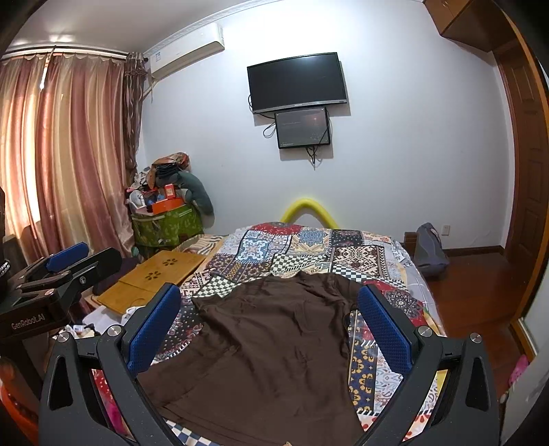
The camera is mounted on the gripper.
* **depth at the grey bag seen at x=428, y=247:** 1.21 metres
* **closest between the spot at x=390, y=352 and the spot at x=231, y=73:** the spot at x=390, y=352
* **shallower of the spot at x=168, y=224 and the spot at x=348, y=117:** the spot at x=348, y=117
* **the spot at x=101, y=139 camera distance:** 1.39 metres
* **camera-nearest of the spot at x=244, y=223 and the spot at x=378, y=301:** the spot at x=378, y=301
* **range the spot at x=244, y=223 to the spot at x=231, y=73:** 1.38 metres
